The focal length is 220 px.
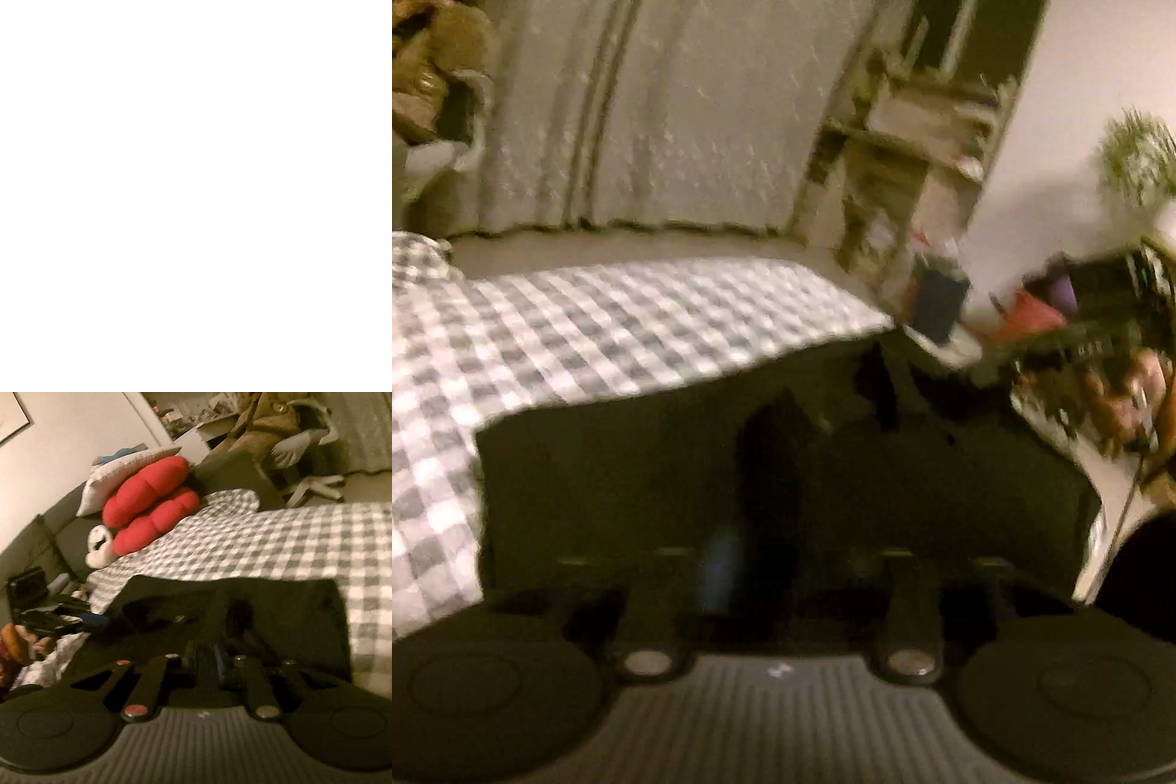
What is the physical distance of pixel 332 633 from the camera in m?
0.137

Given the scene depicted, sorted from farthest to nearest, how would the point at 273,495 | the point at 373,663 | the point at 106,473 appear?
the point at 273,495, the point at 106,473, the point at 373,663

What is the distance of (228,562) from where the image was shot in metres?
0.340

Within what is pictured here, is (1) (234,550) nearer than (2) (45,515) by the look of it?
Yes

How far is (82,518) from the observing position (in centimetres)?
86.6

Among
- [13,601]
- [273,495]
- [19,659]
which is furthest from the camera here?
[273,495]

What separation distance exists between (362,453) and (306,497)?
0.635 meters

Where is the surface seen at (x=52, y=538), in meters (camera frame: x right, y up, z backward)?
(-0.640, 0.221, -0.832)

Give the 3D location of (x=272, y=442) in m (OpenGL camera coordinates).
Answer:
(0.366, 0.707, -0.874)

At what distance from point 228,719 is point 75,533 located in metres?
1.008

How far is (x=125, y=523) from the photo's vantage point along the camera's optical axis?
0.694 meters

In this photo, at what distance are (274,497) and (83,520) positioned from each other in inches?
32.11

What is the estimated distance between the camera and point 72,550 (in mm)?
857

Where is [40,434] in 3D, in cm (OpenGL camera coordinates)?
(-92.0, 90.7, -83.6)

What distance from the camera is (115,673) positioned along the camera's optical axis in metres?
0.074

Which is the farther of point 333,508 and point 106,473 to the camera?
point 106,473

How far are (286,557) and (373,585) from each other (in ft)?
0.413

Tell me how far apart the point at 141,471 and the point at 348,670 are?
71.3 cm

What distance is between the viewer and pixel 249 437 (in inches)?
34.67

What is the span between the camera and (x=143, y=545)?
673 mm

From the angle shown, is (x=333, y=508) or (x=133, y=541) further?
(x=133, y=541)

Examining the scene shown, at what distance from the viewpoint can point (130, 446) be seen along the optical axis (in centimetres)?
116.6

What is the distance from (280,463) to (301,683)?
1.172 metres
